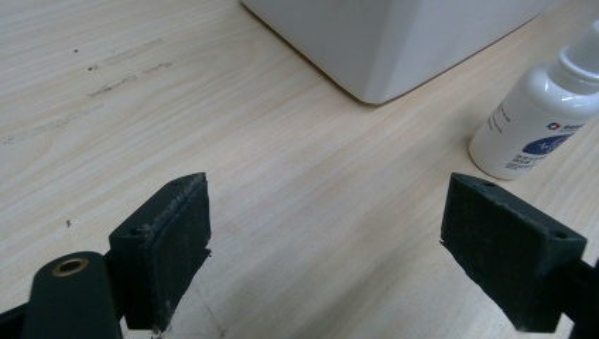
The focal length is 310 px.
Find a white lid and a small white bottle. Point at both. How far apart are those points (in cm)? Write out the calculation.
White lid: pixel (579, 54), depth ≈ 10.9 cm
Small white bottle: pixel (550, 103), depth ≈ 11.8 cm
Gap in the image plane ≈ 1.6 cm
Depth gap = 11.8 - 10.9 = 0.9 cm
Straight-line distance = √(gap in the image plane² + depth gap²) = √(1.6² + 0.9²) = 1.8 cm
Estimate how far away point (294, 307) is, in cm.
12.0
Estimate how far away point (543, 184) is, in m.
0.160
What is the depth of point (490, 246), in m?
0.078
